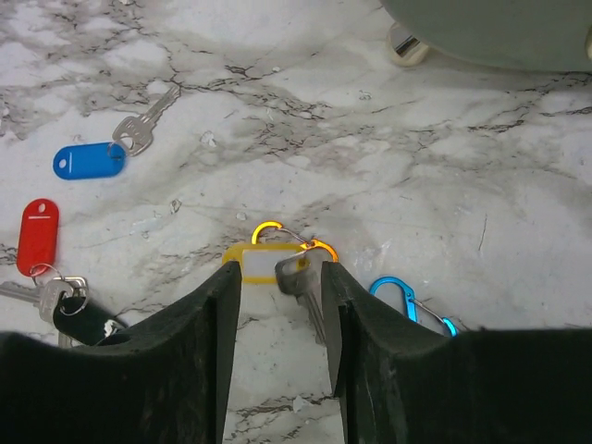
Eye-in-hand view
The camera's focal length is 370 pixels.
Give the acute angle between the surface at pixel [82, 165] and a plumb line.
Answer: 85°.
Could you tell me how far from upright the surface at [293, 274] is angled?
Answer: 80°.
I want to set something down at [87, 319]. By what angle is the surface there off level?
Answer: 8°.
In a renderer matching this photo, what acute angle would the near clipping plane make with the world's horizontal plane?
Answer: 10°.
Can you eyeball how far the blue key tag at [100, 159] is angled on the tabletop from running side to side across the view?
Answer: 2°.
